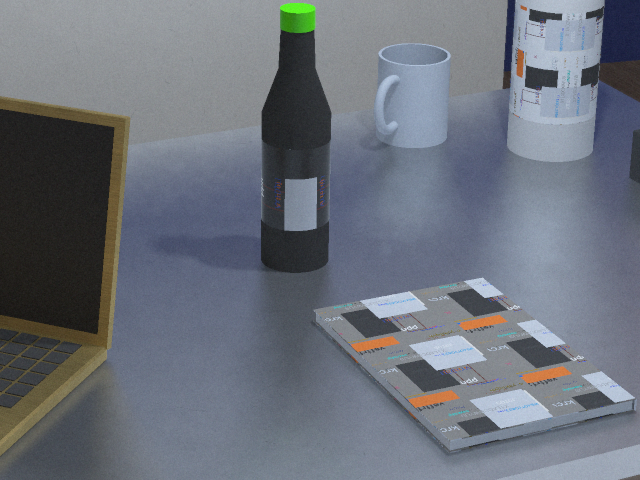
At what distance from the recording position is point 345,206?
1.807 meters

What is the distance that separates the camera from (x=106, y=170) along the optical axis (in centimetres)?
148.3

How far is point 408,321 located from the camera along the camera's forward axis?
5.119ft

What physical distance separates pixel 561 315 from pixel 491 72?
2.657 feet

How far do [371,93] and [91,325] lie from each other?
0.862 m

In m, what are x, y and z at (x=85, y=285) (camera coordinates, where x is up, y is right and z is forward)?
(-0.036, -0.185, 1.505)

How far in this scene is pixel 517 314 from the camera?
1.576 meters

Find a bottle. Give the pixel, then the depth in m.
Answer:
[295, 152], 1.623 m

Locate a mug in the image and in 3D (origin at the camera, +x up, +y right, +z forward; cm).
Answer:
[412,95], at (14.6, 9.3, 192.8)

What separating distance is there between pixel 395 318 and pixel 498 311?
87mm

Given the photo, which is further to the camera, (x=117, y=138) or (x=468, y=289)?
(x=468, y=289)

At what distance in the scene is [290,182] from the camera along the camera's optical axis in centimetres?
163.4

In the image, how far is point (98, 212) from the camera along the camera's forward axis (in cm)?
149.1

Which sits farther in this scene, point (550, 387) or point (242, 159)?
point (242, 159)

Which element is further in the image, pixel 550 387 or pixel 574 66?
pixel 574 66

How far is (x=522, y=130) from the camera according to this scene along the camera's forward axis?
1924 millimetres

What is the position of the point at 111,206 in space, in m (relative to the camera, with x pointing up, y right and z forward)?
(0.026, -0.162, 1.487)

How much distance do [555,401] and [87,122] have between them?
41.9cm

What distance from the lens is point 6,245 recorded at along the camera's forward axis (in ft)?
5.003
